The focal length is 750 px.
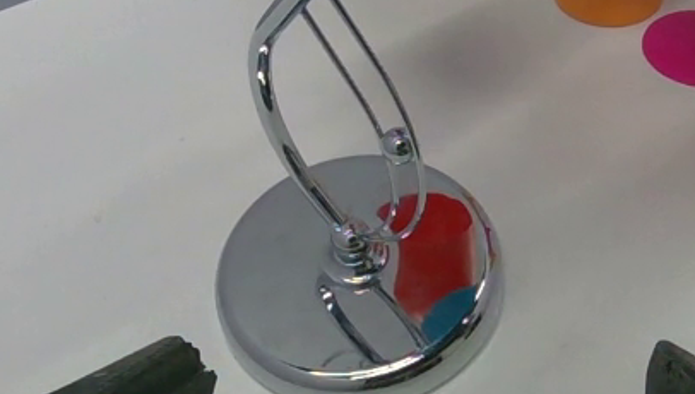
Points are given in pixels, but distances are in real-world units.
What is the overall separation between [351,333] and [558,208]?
138mm

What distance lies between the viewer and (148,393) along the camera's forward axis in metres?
0.123

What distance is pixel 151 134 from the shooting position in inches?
19.00

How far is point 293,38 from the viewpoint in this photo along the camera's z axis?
20.65 inches

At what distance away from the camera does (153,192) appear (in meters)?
0.451

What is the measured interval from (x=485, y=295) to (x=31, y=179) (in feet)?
0.931

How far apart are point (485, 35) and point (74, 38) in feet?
0.935

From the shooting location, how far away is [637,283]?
36.2 centimetres

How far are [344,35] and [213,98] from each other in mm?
99

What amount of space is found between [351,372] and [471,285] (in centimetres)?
7.2

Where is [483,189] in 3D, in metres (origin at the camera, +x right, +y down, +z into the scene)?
(0.078, -0.004, 0.418)

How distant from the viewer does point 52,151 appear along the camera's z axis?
0.484m

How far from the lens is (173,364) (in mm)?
134

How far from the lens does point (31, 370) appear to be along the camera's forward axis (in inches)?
15.10

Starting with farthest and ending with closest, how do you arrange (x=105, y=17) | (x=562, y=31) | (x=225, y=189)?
(x=105, y=17), (x=562, y=31), (x=225, y=189)

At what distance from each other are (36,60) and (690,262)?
444mm

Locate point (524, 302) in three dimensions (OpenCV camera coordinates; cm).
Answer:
(9.0, 5.3, 36.5)

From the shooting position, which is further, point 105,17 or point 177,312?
point 105,17

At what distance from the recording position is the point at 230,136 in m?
0.472

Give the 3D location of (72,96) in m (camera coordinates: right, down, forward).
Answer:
(-0.175, -0.063, 0.515)

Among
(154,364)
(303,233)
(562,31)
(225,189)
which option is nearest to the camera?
(154,364)

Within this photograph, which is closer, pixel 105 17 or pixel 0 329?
pixel 0 329

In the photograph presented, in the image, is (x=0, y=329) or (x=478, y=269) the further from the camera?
(x=0, y=329)
